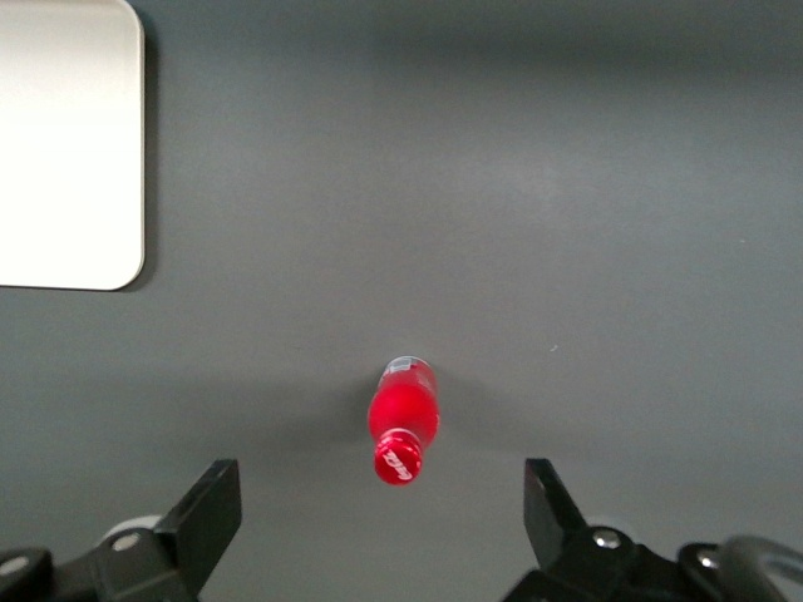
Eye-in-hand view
the bottle offset from the jaw tips along pointing direction:
17.1 centimeters
the bottle sideways distance from gripper:
Right by 0.6 centimeters
